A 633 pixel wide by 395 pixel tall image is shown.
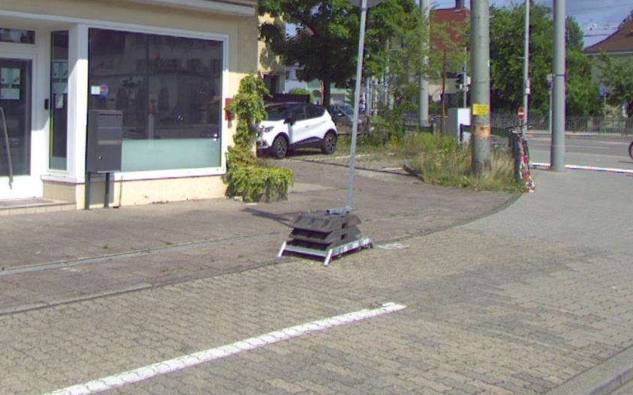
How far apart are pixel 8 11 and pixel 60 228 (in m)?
2.86

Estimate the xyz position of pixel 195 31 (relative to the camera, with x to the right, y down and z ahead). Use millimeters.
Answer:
(-1871, -2495, 11506)

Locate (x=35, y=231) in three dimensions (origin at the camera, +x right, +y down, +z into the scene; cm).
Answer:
(-315, 40, 815)

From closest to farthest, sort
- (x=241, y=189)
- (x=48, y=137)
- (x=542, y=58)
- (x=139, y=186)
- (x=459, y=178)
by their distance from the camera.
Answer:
1. (x=48, y=137)
2. (x=139, y=186)
3. (x=241, y=189)
4. (x=459, y=178)
5. (x=542, y=58)

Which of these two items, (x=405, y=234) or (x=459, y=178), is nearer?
(x=405, y=234)

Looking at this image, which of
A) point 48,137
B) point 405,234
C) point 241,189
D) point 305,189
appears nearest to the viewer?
point 405,234

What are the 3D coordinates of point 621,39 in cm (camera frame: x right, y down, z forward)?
(2328, -1211, 6414)

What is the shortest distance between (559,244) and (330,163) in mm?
10972

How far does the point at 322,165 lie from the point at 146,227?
10825 mm

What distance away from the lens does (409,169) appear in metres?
18.5

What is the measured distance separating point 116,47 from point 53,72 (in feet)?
3.22

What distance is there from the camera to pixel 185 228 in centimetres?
896

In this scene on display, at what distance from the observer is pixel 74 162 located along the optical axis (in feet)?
33.0

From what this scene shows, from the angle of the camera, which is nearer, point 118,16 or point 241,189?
point 118,16

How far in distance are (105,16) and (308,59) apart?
58.2 ft

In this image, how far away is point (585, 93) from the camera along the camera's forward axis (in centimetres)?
6029

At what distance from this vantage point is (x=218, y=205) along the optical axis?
11177 mm

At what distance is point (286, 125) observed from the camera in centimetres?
2181

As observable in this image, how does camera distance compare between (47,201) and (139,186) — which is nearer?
(47,201)

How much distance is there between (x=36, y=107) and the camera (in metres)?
10.1

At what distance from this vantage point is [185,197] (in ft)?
38.2

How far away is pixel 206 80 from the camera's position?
470 inches

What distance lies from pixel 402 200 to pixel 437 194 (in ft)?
4.18
